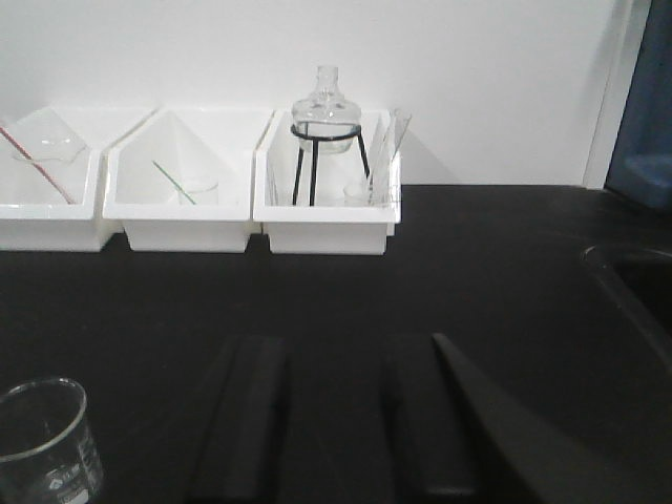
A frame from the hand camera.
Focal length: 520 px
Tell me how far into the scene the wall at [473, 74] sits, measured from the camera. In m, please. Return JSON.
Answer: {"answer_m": 0.729}
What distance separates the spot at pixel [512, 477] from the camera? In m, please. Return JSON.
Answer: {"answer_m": 0.066}
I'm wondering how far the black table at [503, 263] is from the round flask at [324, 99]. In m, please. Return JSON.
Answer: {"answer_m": 0.279}
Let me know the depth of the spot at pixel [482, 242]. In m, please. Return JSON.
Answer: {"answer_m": 0.642}
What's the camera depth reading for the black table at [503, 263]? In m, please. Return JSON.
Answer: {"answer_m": 0.598}
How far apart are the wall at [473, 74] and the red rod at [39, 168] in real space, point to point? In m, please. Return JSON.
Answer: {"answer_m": 0.577}
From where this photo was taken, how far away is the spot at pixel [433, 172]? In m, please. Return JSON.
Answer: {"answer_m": 0.808}
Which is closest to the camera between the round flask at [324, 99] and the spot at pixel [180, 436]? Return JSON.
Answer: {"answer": "spot at pixel [180, 436]"}
